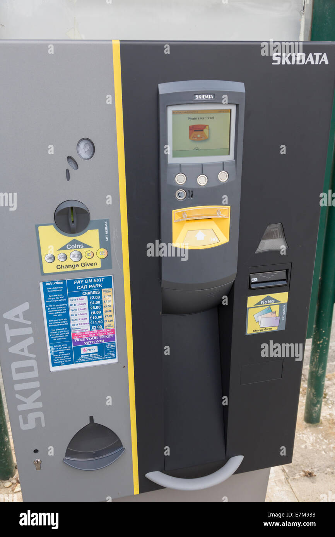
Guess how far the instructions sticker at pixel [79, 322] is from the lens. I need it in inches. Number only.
53.6
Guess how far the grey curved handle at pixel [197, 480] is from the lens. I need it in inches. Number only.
58.8
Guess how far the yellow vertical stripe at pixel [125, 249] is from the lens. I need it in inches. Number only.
52.0
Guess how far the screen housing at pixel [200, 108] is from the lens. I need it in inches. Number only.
48.9
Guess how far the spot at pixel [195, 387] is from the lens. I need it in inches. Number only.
60.3
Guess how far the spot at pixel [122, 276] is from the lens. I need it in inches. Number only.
52.8
